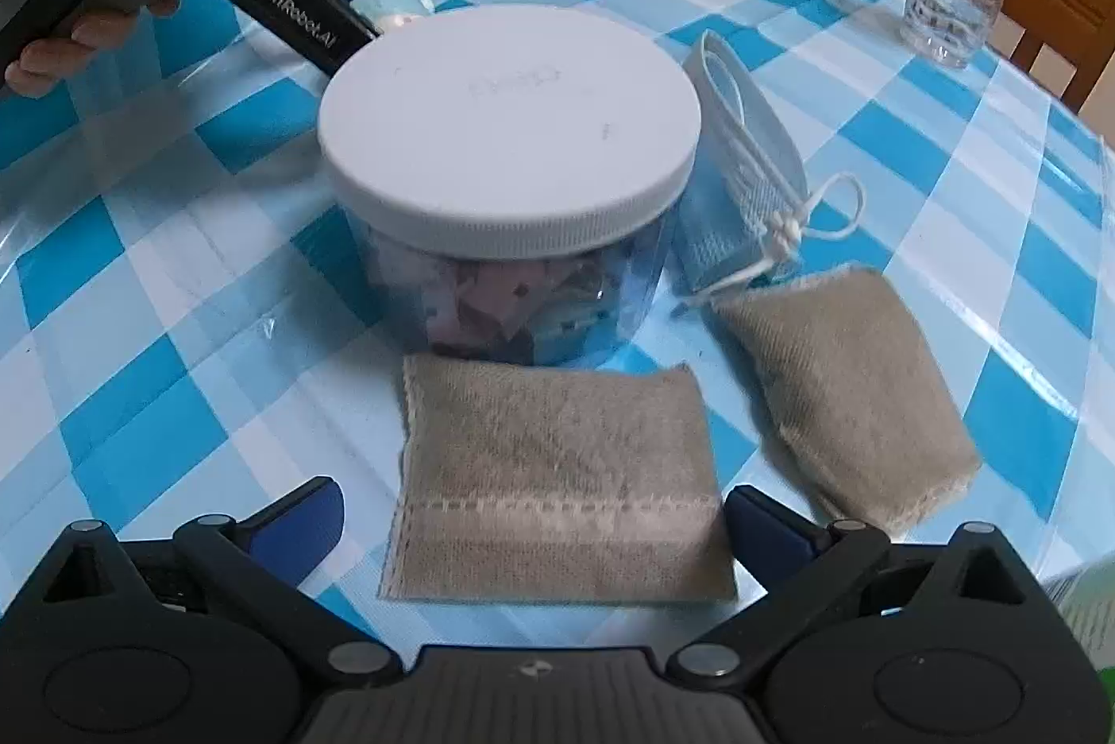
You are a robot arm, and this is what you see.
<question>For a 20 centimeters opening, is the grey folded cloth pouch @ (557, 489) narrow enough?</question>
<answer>yes</answer>
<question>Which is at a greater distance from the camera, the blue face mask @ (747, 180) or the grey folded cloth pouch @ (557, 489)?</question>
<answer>blue face mask</answer>
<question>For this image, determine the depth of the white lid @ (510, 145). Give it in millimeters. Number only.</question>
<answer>125</answer>
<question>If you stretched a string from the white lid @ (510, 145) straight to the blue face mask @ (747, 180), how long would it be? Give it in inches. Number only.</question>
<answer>3.2</answer>
